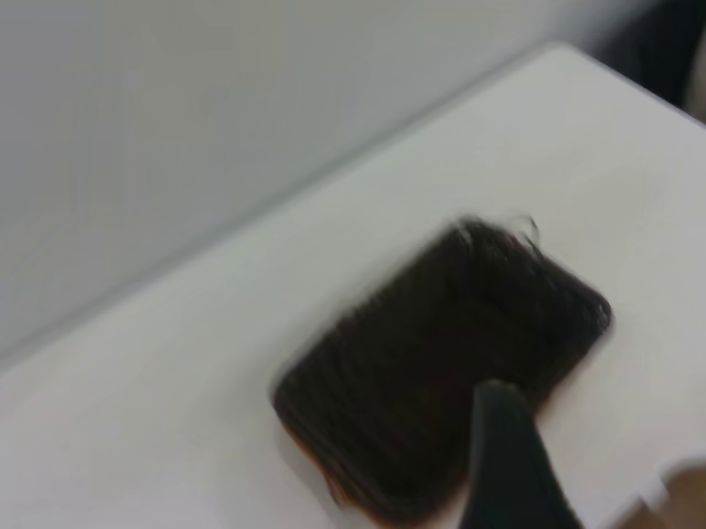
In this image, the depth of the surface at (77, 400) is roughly 0.782m.
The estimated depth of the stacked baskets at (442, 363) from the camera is 0.750m.
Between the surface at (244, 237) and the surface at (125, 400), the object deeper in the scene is the surface at (244, 237).
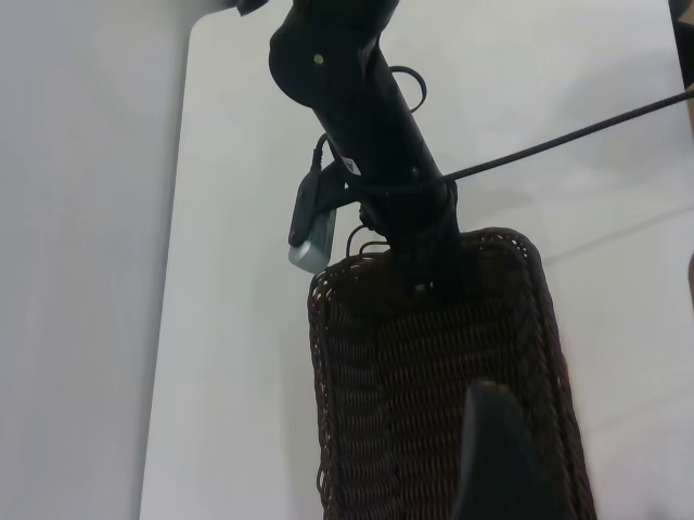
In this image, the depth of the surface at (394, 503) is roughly 0.602m.
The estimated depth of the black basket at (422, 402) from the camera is 0.628m.
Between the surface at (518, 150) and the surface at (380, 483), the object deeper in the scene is the surface at (518, 150).
